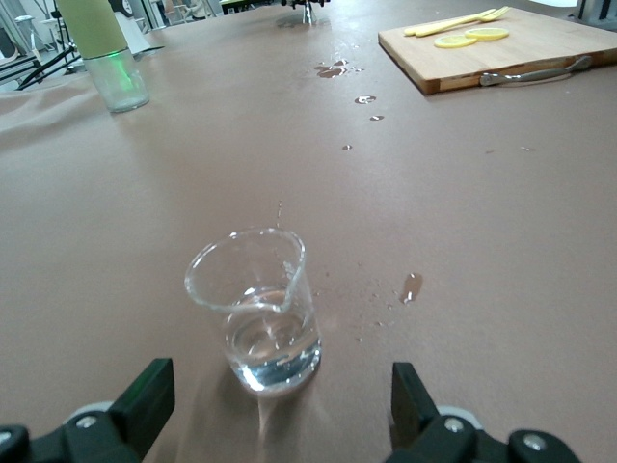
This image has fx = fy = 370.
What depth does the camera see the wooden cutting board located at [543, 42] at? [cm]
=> Approximately 45.5 centimetres.
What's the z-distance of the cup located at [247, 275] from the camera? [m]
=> Approximately 0.231 metres.
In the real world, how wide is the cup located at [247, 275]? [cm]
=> Approximately 5.5 centimetres.
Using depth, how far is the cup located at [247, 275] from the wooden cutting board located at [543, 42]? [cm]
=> Approximately 47.3 centimetres.
